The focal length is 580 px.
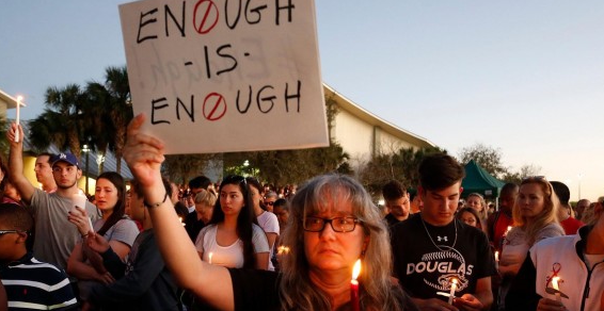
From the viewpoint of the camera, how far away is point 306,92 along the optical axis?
2.03 m

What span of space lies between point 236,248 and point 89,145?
34311mm

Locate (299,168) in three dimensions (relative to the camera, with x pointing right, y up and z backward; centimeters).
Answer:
(-21, -102, -4397)

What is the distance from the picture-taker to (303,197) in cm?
220

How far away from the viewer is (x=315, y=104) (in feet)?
6.62

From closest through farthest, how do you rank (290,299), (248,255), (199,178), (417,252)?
1. (290,299)
2. (417,252)
3. (248,255)
4. (199,178)

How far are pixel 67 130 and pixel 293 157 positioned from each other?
54.0 feet

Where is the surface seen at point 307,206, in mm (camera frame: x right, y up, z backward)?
(22, -190, -2161)

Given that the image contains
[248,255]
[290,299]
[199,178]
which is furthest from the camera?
[199,178]

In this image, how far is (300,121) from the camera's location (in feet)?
6.70

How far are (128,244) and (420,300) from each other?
2.61 metres

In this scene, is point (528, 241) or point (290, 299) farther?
point (528, 241)

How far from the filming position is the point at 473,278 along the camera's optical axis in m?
3.71

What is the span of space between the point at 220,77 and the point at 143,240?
8.18 feet

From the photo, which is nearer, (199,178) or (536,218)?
(536,218)

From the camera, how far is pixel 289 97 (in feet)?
6.74

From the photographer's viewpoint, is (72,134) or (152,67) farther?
(72,134)

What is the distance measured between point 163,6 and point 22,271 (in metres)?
1.84

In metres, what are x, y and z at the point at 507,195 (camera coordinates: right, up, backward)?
(2.72, -0.53, -7.64)

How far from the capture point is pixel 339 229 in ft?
6.98

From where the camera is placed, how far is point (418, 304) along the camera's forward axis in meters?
3.42

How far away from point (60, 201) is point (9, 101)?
163ft

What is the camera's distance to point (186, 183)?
1525 inches
